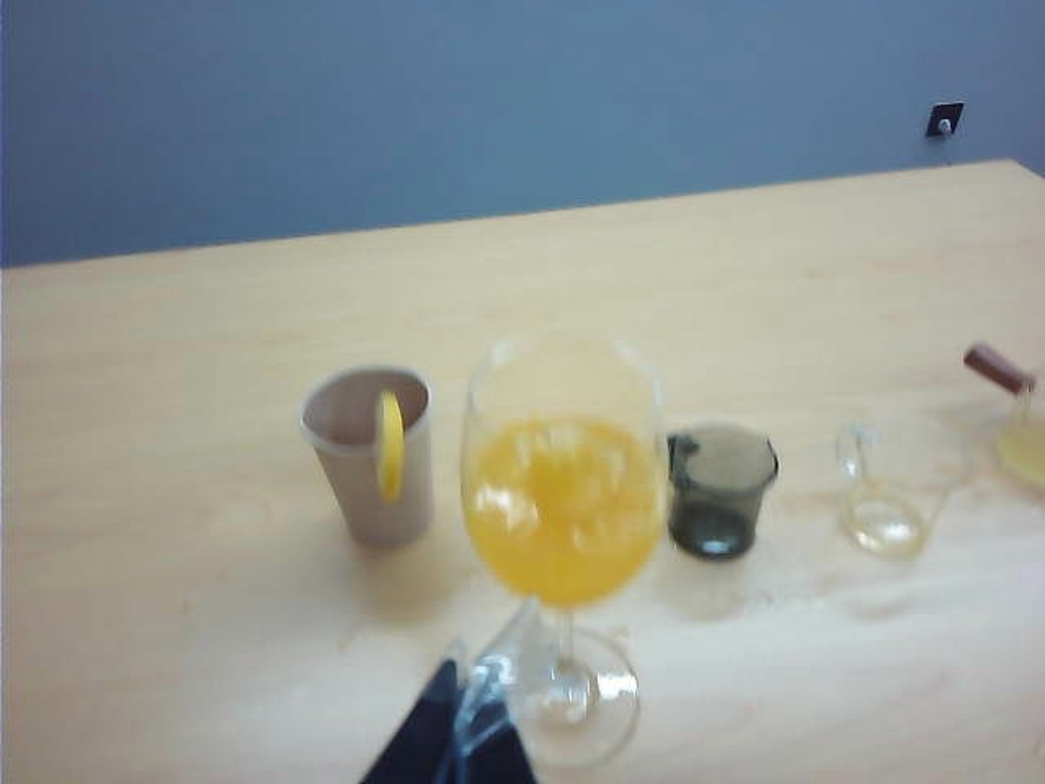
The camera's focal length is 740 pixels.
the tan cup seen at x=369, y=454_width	6 centimeters
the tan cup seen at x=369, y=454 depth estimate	38 centimeters
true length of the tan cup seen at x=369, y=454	11 centimeters
